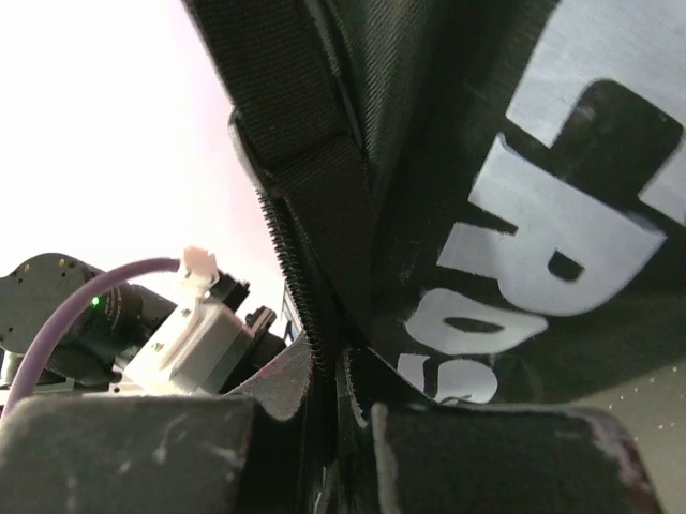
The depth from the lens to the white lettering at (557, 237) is 110 mm.
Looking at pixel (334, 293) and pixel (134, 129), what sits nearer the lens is pixel (334, 293).
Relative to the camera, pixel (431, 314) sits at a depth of 139 mm.
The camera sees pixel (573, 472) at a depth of 31 mm.
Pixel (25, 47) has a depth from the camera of 682 mm.
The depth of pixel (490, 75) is 85 mm.
